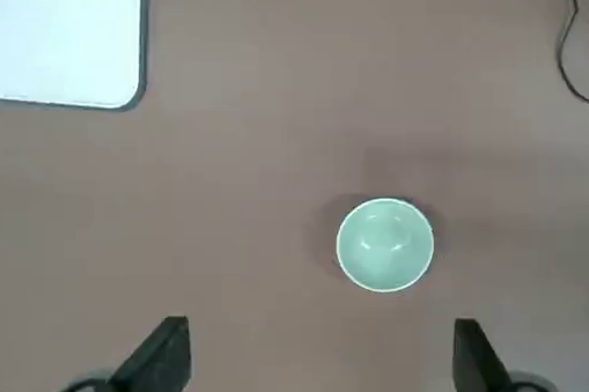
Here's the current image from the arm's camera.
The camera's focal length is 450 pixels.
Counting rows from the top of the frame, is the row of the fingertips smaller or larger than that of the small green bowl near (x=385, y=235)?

Larger.

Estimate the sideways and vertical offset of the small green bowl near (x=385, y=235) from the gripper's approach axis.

51 millimeters right, 75 millimeters down.

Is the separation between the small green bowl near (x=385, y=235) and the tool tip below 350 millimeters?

No.

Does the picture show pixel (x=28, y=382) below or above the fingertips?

Below.

